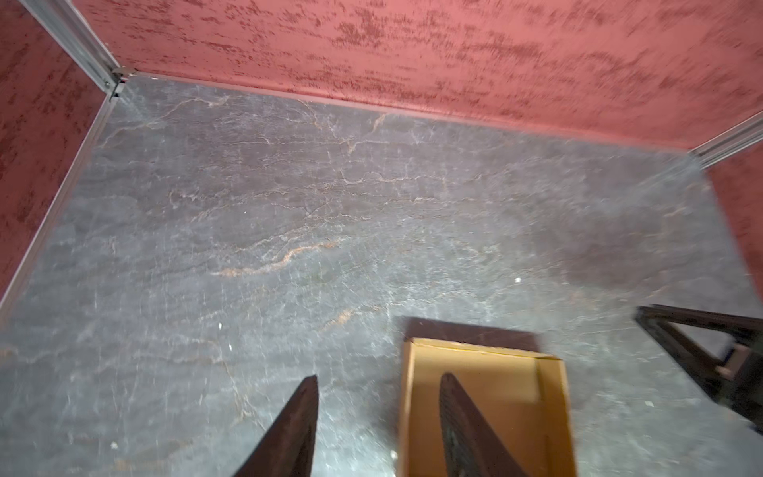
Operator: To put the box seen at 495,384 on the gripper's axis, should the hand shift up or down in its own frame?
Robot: down
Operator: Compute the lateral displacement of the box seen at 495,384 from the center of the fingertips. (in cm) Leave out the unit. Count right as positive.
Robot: 16.2
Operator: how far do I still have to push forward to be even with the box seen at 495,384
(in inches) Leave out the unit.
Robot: 7.0
